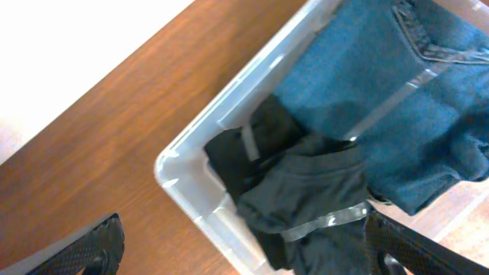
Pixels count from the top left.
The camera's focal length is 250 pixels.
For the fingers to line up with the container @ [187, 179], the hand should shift 8.0 centimetres left.
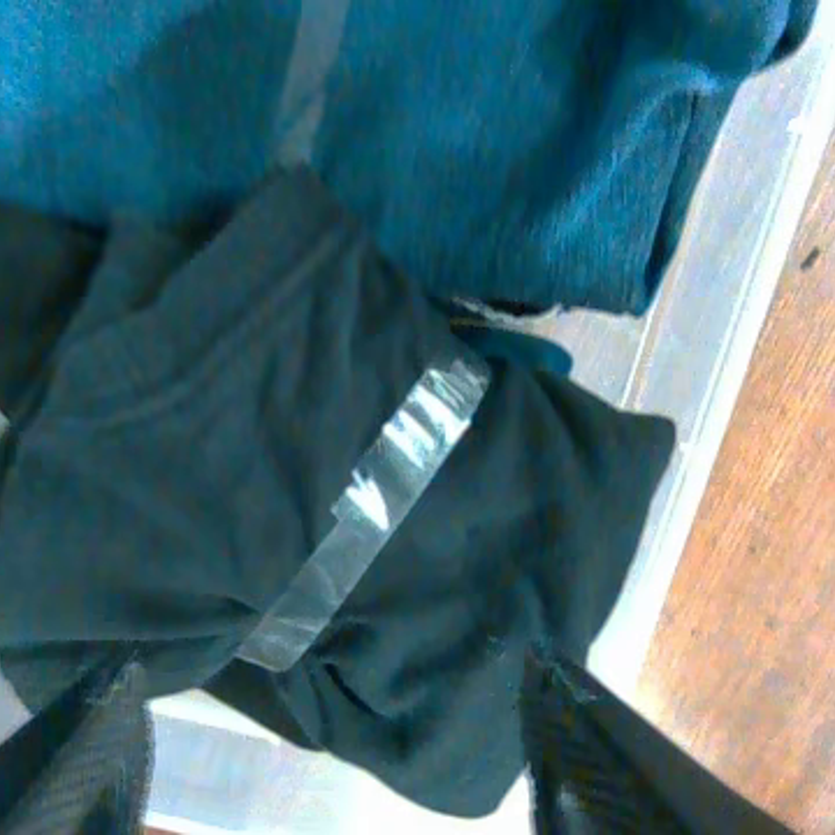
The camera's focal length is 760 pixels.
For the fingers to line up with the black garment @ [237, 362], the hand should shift 2.5 centimetres left.
